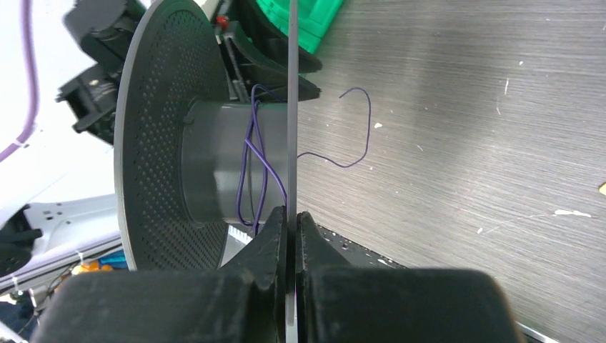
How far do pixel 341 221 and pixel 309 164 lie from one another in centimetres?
10.7

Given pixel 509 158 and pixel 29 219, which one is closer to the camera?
pixel 509 158

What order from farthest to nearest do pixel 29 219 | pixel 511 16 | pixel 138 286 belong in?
pixel 29 219
pixel 511 16
pixel 138 286

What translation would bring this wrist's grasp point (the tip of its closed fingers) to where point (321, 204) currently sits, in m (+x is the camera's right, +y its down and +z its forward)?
(0.042, 0.031, 0.376)

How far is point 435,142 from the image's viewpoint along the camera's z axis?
389 millimetres

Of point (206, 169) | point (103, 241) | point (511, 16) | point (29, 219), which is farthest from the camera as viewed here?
point (103, 241)

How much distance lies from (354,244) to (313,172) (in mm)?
135

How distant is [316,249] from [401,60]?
0.364m

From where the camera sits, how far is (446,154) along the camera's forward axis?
0.384 meters

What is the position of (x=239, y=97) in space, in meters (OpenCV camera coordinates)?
(-0.065, -0.086, 0.340)

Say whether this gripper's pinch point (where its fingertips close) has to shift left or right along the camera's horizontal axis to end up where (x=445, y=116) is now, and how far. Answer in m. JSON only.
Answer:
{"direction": "right", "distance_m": 0.181}

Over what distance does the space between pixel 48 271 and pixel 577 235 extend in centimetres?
105.7

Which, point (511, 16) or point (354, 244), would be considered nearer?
point (511, 16)

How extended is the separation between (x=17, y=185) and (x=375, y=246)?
460 millimetres

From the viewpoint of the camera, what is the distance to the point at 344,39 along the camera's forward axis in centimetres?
43.1

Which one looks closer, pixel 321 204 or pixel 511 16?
pixel 511 16

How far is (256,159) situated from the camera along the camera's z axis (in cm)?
16.9

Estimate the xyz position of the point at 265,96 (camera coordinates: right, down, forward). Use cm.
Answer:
(-3.8, -8.9, 35.2)

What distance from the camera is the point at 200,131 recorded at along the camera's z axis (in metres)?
0.167

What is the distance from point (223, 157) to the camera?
0.555ft

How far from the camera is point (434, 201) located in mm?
407

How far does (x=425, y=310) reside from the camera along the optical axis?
0.032 m

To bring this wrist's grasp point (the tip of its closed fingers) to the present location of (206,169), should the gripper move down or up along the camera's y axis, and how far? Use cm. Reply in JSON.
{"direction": "up", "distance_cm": 2.1}

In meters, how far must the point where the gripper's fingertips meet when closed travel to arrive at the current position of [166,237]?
0.061

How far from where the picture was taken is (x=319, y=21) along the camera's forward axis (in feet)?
1.327

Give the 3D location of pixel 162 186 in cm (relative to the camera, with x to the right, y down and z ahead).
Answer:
(-6.3, 0.5, 14.2)

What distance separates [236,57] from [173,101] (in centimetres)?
16.8
